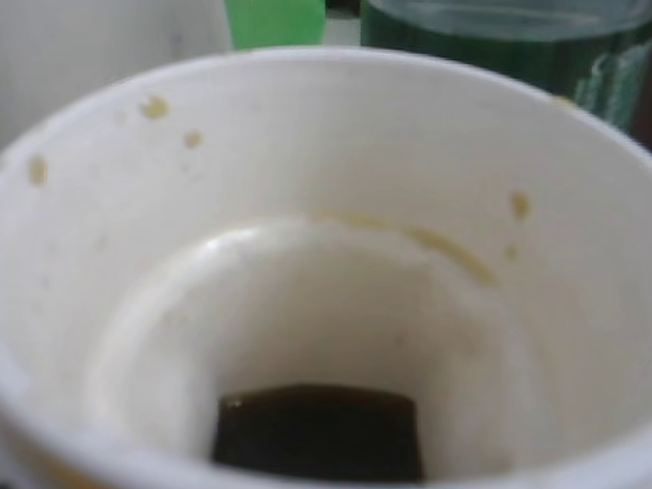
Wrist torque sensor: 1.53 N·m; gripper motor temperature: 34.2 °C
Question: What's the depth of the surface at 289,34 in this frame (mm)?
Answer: 251 mm.

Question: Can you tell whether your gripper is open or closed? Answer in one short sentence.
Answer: I can't tell, because no gripper fingers are in view.

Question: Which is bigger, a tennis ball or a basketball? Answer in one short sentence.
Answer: A basketball is bigger than a tennis ball.

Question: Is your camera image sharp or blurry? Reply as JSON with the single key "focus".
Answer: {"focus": "blurry"}

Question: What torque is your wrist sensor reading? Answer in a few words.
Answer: 1.53 N·m

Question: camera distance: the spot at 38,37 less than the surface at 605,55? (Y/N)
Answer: N.

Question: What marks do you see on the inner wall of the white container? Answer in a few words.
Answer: Yellowish-brown spots and stains

